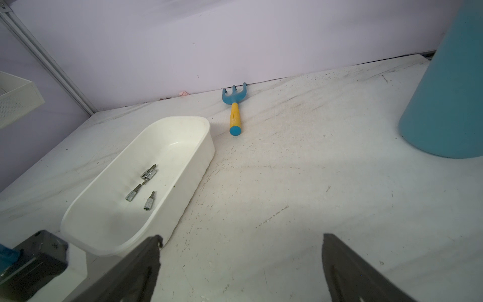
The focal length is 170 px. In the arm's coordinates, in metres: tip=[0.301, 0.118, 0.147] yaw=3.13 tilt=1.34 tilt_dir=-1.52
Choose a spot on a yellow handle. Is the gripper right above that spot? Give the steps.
Yellow handle: at (235, 122)
Spot straight below the gripper: (270, 298)
Offset right in the picture: about -0.034 m
Offset up in the picture: about 0.279 m
Picture right, in the arm's axes = (cos(yaw), sin(yaw)) = (cos(3.13), sin(3.13)) = (-1.000, 0.012)
Picture up, in the arm's axes = (-sin(yaw), cos(yaw)) = (-0.012, -1.000)
Move = offset right * picture right + offset up * picture up = -0.034 * (-1.000, 0.012) + 0.279 * (-0.012, -1.000) = (0.031, -0.279) m
Target = tip + move = (0.301, 0.118) + (0.031, -0.279) = (0.332, -0.161) m
Length of the move = sqrt(0.031^2 + (-0.279)^2) = 0.281 m
Lined up (within 0.02 m)? 0.281 >= 0.02, so no
